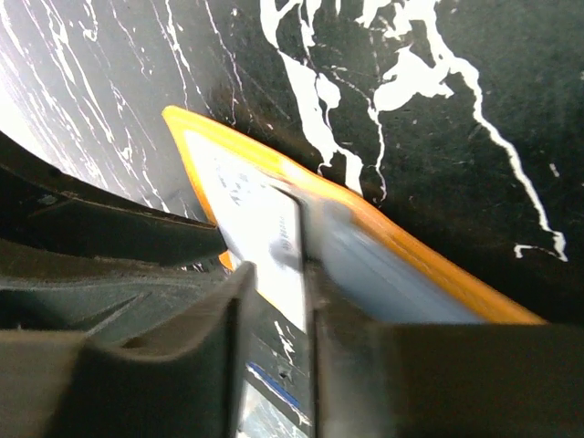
Which sits closer to the camera, the surface at (41, 258) or the surface at (110, 93), in this frame?

The surface at (41, 258) sits closer.

Hey, which is nearer the camera, the surface at (270, 357) or the surface at (67, 213)?

the surface at (67, 213)

Tell me the distance from the viewpoint to the surface at (166, 106). In millimetres, please.

The surface at (166, 106) sits about 175 millimeters away.

distance camera the surface at (354, 276)
In millimetres, please.

Depth: 118 millimeters.

How far is the surface at (110, 93) from the surface at (41, 258)? In millimetres, please.

roughly 117 millimeters

Checking: how far is the surface at (361, 109) from my camera right now? In millimetres, please.

I'd say 95 millimeters.

